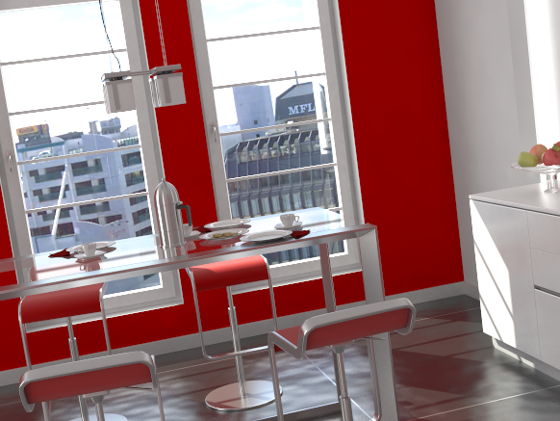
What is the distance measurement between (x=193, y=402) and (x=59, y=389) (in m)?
2.07

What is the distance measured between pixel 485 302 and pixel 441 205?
4.42 feet

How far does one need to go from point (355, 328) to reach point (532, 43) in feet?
9.79

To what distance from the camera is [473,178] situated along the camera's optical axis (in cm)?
567

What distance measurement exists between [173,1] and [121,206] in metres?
1.35

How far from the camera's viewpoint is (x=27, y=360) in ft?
13.4

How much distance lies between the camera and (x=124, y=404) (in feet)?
15.4

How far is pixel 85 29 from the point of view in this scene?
17.7ft

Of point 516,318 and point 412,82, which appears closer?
point 516,318

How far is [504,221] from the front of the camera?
437cm

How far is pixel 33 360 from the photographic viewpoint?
5.38 m

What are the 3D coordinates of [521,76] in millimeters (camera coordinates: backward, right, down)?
(-4979, 1414, -781)

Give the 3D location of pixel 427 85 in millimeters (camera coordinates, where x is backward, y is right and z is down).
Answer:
(-5851, 1014, -859)

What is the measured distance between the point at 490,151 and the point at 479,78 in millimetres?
465

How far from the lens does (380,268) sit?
340cm

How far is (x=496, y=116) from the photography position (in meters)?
5.23

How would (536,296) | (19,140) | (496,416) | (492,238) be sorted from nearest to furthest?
(496,416), (536,296), (492,238), (19,140)

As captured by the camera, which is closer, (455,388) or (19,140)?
(455,388)

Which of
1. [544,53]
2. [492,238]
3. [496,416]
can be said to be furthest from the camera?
[544,53]

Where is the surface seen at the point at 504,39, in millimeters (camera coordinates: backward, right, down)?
(-4999, 1318, -999)

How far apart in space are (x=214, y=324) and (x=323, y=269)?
1754mm

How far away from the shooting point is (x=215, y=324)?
18.5 ft

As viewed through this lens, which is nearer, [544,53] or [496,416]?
[496,416]
